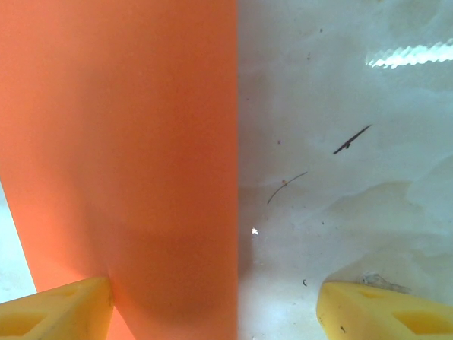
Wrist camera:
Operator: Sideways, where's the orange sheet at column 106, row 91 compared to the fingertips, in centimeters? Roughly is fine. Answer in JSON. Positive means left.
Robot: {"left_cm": 3}
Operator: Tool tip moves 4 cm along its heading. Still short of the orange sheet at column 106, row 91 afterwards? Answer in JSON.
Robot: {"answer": false}
